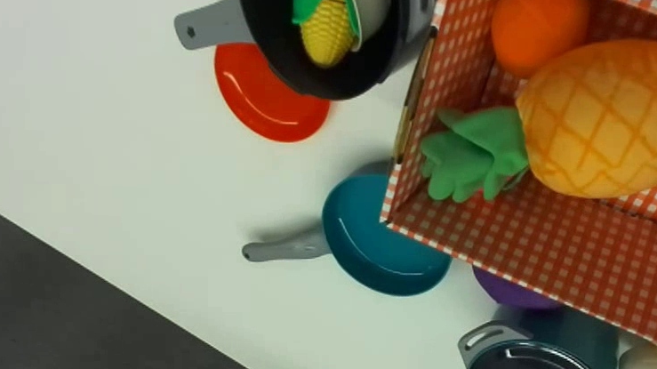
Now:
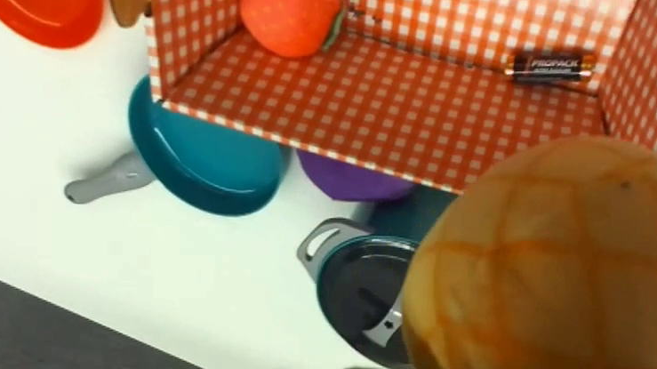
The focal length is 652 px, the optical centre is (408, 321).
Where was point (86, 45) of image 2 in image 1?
[301, 141]
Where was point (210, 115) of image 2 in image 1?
[425, 239]
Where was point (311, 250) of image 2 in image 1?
[470, 342]
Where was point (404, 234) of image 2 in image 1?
[555, 342]
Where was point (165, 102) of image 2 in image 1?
[390, 224]
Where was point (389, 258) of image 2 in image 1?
[541, 361]
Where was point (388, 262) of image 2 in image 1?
[536, 364]
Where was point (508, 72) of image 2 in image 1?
out of view
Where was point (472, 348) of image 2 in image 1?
moved
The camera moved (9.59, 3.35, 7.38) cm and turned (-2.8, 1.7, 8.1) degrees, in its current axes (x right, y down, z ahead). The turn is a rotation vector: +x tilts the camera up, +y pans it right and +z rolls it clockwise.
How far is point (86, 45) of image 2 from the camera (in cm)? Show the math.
Same point in image 1: (301, 141)
Lens distortion: small
With the camera's turn undone = (301, 141) rotated by (2.8, -1.7, -8.1) degrees = (252, 124)
Disparity in x = 252 − 86 = 166 px
Pixels from centre = 252 − 408 = -156 px
Depth = (focal length × move right − pixels from centre × move ahead) ÷ disparity = (652 × 9.59 − (-156) × 7.38) ÷ 166 = (6252.68 − (-1151.28)) ÷ 166 = 7403.96 ÷ 166 = 44.6 cm
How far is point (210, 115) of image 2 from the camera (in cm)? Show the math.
Same point in image 1: (425, 239)
Lens distortion: small
With the camera's turn undone = (425, 239) rotated by (2.8, -1.7, -8.1) degrees = (392, 206)
Disparity in x = 392 − 210 = 182 px
Pixels from centre = 392 − 408 = -16 px
Depth = (focal length × move right − pixels from centre × move ahead) ÷ disparity = (652 × 9.59 − (-16) × 7.38) ÷ 182 = (6252.68 − (-118.08)) ÷ 182 = 6370.76 ÷ 182 = 35.0 cm
